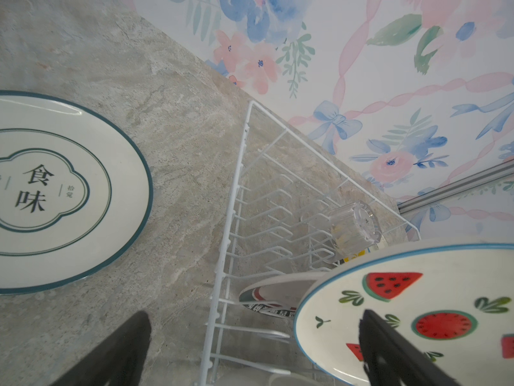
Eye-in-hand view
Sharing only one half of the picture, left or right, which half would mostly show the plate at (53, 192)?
Left.
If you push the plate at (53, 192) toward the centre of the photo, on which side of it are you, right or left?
Left.
